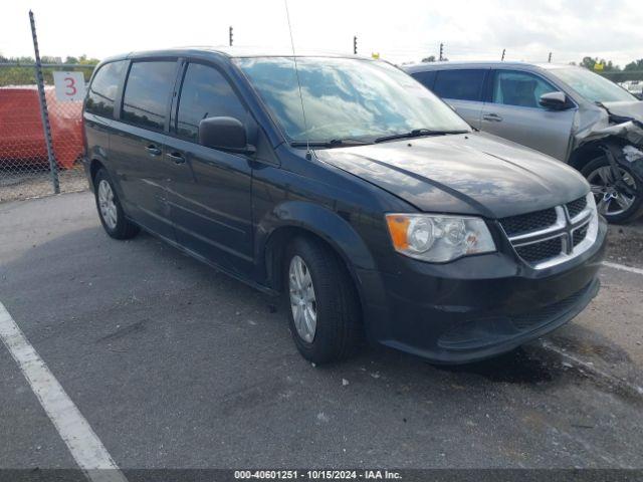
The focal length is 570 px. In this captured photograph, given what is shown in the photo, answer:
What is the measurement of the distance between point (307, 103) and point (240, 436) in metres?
2.07

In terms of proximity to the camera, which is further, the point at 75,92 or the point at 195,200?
the point at 75,92

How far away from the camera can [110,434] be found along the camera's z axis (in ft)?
9.26

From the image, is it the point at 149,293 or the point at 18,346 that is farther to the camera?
the point at 149,293

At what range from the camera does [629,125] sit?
5984 mm

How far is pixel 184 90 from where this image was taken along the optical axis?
14.0ft

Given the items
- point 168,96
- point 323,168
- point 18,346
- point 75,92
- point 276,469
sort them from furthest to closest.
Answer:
point 75,92
point 168,96
point 18,346
point 323,168
point 276,469

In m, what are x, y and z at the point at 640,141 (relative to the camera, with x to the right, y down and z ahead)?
(3.31, -1.04, 5.94)

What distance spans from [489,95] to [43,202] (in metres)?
6.44

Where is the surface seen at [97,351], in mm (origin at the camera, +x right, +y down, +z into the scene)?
(-1433, 712, 3672)

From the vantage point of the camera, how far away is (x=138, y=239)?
6.11m

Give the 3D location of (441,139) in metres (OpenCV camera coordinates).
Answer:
(0.80, -0.68, 3.84)

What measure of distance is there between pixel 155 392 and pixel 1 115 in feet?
28.5

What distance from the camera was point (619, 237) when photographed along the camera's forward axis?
5.88 meters

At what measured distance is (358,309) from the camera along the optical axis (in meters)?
3.08

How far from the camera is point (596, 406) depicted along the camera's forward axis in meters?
2.92

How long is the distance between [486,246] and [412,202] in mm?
409

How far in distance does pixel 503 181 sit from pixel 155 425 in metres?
2.19

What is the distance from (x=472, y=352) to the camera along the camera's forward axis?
9.05ft

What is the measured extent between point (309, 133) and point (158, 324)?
1.74m

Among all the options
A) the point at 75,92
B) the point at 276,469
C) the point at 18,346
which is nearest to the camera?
the point at 276,469

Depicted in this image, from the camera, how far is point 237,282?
4766 millimetres

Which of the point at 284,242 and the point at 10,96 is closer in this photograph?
the point at 284,242
